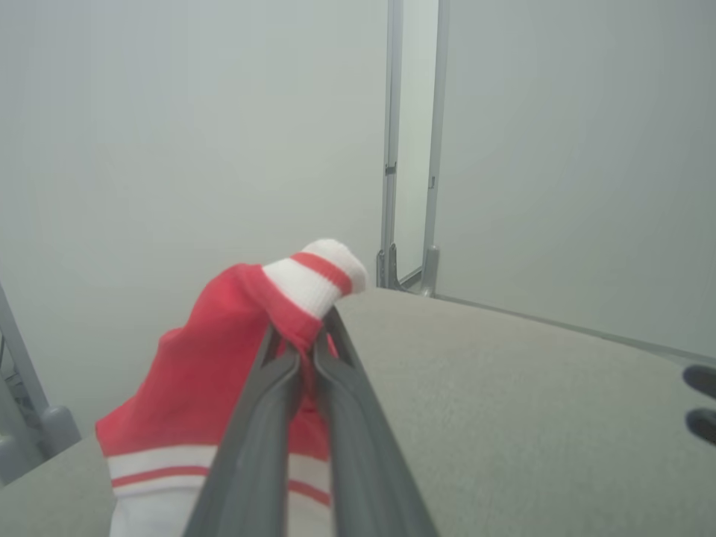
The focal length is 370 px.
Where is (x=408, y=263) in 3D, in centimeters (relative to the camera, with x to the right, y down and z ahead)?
(16.5, -1.4, 125.4)

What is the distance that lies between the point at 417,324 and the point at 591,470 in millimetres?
244

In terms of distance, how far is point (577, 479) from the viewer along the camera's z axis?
0.28 meters

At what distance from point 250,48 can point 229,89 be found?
0.300 feet

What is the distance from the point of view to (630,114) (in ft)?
2.70

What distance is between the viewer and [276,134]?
2.468 feet

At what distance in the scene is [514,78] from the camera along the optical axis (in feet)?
3.02

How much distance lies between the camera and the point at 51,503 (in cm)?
22.7

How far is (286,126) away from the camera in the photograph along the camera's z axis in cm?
77.2

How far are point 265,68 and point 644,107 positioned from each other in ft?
2.53

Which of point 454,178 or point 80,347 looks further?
point 454,178

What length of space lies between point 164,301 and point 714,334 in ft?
3.77

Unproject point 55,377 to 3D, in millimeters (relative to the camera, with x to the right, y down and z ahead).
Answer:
(-455, 164, 486)

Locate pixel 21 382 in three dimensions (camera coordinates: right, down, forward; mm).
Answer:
(-480, 163, 450)

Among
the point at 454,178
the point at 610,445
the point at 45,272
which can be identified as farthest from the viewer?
the point at 454,178

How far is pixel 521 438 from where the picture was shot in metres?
0.31

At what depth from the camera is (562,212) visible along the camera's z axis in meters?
0.95

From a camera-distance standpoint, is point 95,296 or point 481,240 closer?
point 95,296

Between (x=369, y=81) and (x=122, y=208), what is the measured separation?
27.92 inches

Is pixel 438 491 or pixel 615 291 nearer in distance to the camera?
pixel 438 491

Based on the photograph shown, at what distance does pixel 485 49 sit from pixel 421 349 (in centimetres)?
83.3

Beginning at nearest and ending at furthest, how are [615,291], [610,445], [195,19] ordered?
[610,445] → [195,19] → [615,291]

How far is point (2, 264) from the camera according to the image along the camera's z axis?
41.3cm
